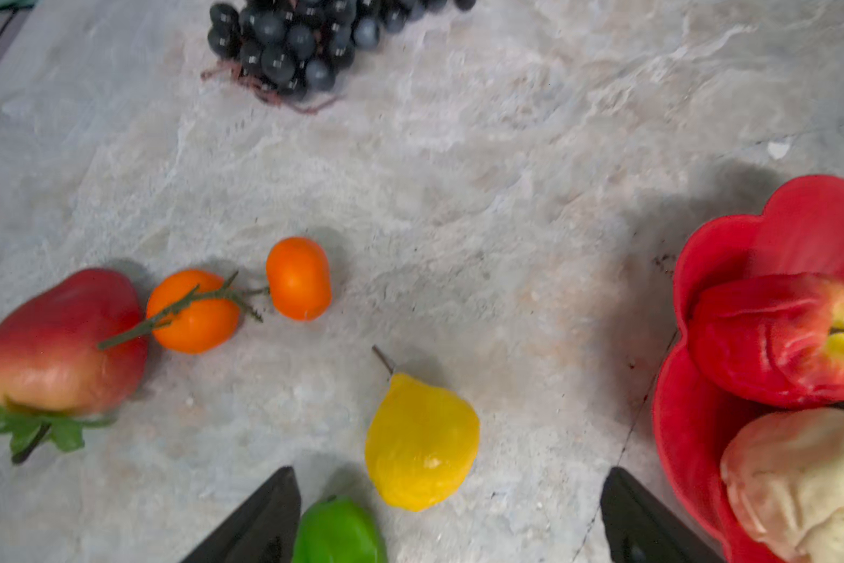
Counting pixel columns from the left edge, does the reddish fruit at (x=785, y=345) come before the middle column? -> no
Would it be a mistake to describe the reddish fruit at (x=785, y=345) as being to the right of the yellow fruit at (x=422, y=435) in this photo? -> no
